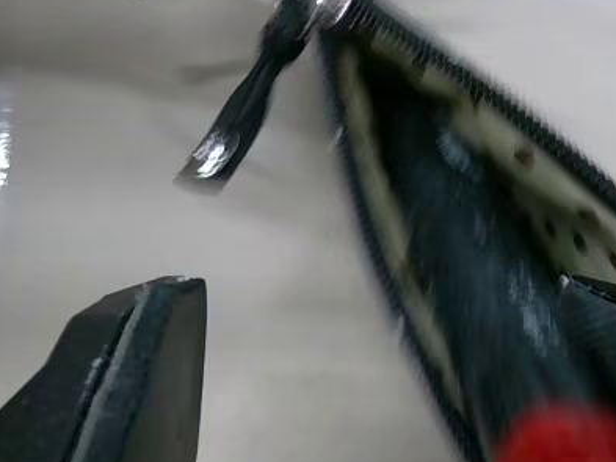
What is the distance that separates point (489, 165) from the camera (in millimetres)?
139

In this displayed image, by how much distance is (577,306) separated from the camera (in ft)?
0.299

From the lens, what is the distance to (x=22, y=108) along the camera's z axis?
0.244 m

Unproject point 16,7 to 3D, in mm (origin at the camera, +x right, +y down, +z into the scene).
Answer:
(-132, -101, 279)

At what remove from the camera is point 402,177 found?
14.5 cm

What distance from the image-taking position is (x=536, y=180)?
0.133 metres

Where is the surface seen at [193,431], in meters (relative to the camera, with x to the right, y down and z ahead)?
(-0.016, 0.028, 0.087)

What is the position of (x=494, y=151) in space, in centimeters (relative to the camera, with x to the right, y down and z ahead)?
(4.2, -1.8, 13.8)

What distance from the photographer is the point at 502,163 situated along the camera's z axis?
13.7 centimetres

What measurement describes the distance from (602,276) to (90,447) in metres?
0.104

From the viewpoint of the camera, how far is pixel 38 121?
24.1 centimetres

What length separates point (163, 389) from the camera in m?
0.071

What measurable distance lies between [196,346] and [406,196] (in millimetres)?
70

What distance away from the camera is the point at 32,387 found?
64 mm
